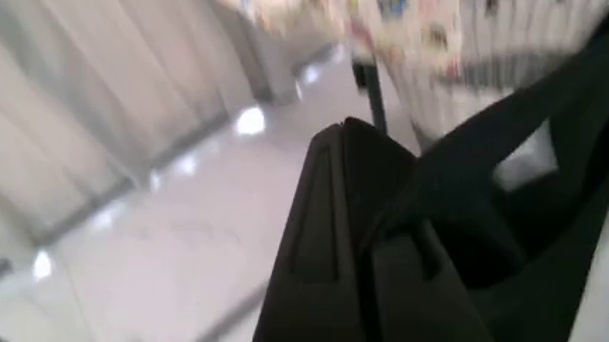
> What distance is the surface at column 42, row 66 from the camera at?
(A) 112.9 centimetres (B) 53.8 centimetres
(A) 112.9 centimetres
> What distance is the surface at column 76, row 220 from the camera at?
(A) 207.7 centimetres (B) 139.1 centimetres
(B) 139.1 centimetres
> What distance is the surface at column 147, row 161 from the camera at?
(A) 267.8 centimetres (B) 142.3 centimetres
(B) 142.3 centimetres
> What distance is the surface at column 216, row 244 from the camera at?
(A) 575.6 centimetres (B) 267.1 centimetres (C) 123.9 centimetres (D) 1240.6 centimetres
(C) 123.9 centimetres
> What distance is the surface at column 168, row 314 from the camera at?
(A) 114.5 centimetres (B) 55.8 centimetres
(A) 114.5 centimetres
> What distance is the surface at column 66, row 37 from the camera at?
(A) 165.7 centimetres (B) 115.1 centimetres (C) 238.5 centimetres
(B) 115.1 centimetres
